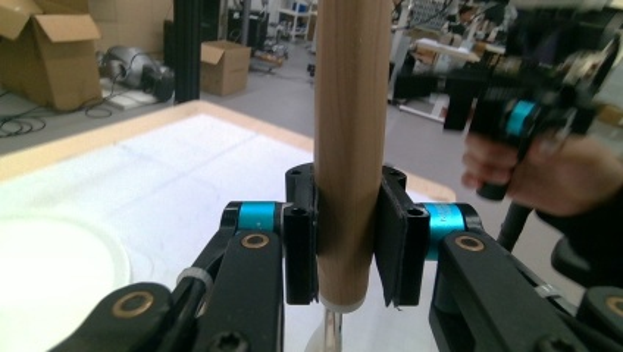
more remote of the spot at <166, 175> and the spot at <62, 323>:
spot at <166, 175>
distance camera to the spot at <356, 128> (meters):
0.083
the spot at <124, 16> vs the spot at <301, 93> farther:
spot at <301, 93>
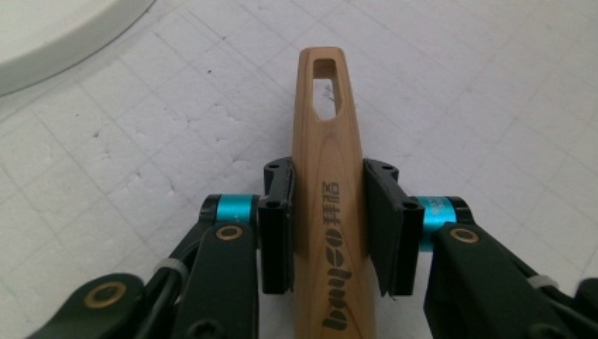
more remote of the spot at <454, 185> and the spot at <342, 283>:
spot at <454, 185>
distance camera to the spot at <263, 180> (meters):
0.113
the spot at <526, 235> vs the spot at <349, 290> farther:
spot at <526, 235>
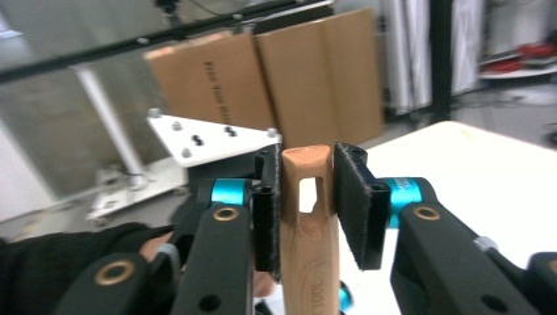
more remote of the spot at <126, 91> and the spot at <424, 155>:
spot at <126, 91>
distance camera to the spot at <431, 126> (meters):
0.669
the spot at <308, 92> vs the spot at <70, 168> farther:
spot at <70, 168>
